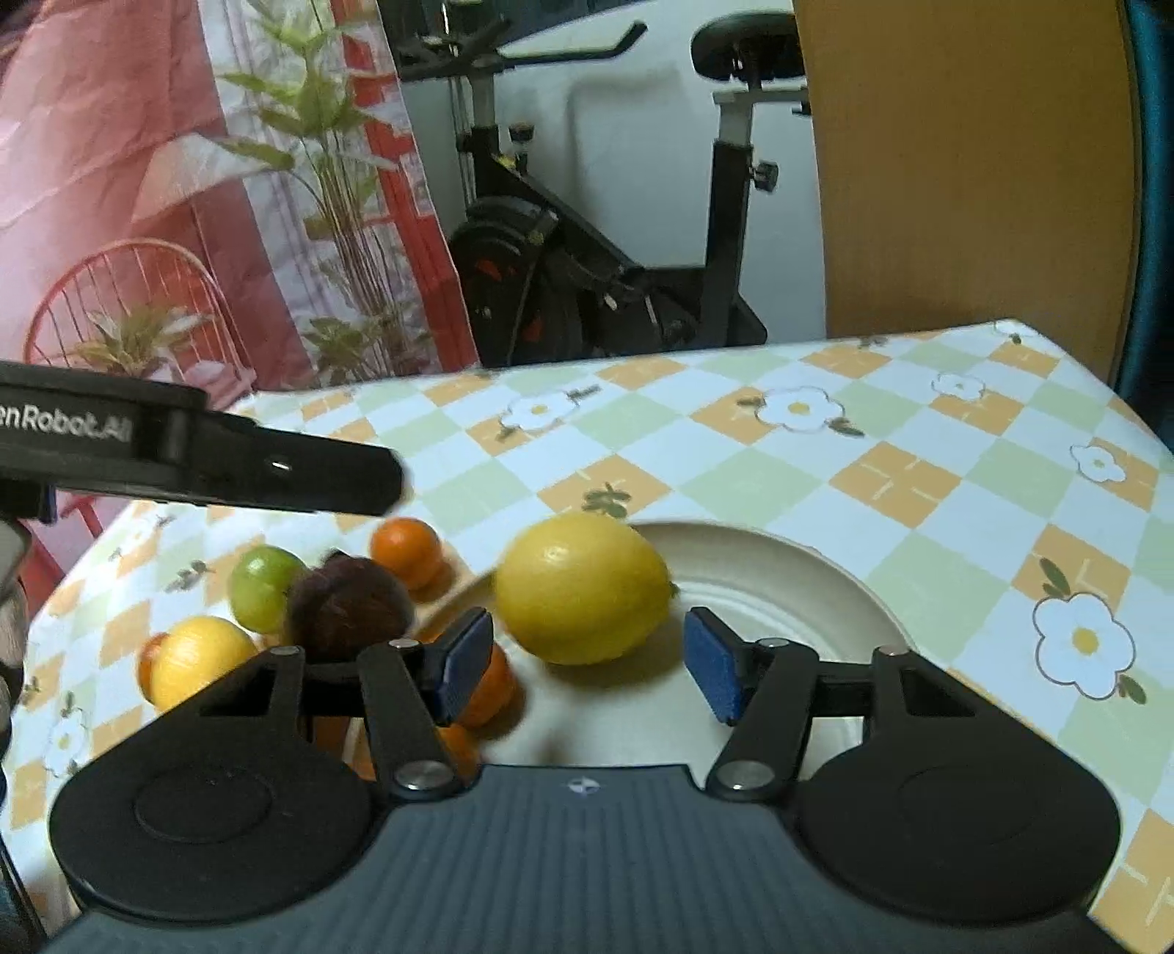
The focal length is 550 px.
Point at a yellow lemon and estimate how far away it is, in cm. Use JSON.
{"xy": [582, 587], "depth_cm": 18.0}
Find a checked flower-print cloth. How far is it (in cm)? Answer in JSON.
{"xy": [880, 456], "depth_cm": 27.3}
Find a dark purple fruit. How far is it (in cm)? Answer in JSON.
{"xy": [344, 605], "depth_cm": 19.3}
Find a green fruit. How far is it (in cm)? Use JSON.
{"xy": [265, 587], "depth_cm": 23.7}
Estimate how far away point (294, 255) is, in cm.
87.0
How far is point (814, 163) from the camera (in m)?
0.890
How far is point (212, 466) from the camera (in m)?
0.101
